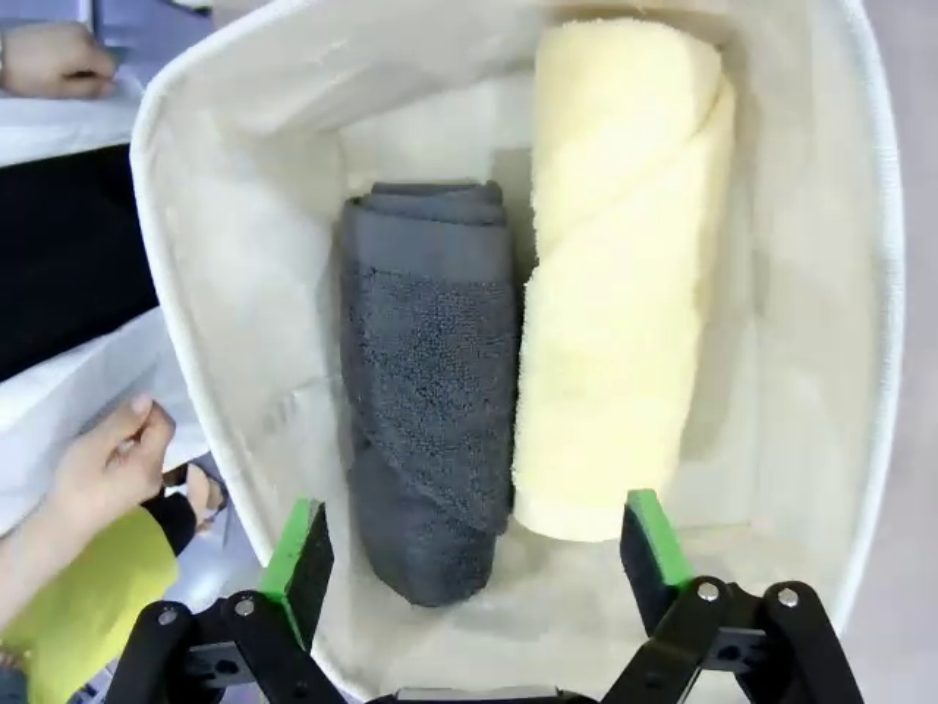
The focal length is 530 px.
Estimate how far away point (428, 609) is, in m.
0.266
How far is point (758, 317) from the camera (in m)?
0.232
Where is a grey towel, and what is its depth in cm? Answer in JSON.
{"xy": [427, 382], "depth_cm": 21.1}
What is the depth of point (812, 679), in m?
0.065
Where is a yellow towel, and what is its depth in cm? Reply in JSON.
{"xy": [622, 279], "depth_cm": 17.8}
